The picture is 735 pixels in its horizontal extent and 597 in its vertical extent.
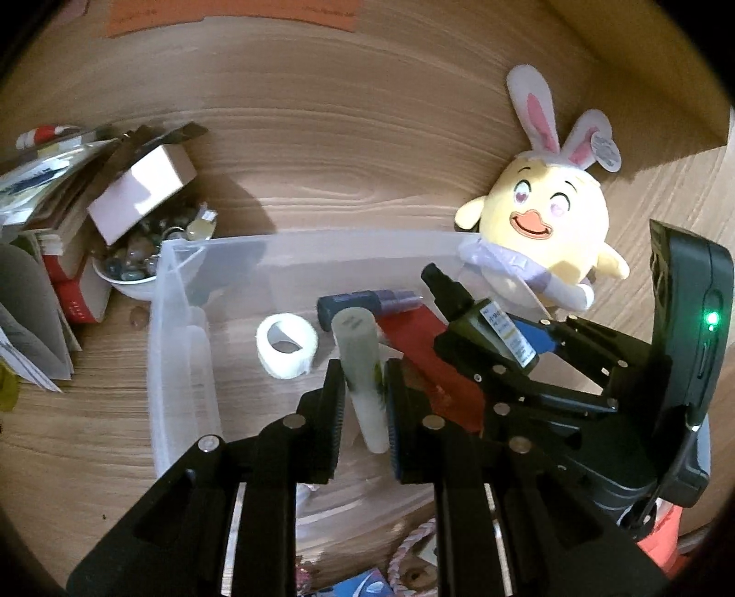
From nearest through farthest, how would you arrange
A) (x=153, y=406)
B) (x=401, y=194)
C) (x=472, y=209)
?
(x=153, y=406) → (x=401, y=194) → (x=472, y=209)

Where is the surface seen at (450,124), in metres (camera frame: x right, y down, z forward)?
(0.087, -0.178, 0.243)

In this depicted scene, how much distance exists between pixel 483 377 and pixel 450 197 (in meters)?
0.26

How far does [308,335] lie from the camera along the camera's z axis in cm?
17.7

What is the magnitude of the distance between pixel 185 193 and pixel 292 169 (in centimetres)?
9.9

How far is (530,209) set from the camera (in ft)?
0.79

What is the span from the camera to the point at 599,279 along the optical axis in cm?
27.4

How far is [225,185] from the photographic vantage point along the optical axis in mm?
218

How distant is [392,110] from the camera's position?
217 millimetres

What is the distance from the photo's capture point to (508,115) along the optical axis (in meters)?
0.24

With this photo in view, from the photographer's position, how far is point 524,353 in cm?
14.0

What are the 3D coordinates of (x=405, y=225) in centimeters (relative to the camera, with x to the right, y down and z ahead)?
(4.7, -8.7, 33.2)

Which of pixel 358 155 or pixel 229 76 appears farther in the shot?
pixel 358 155

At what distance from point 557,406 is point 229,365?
19.6 cm

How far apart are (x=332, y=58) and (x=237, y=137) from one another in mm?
102

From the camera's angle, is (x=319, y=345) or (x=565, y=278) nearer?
(x=319, y=345)

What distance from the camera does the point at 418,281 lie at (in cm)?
25.6
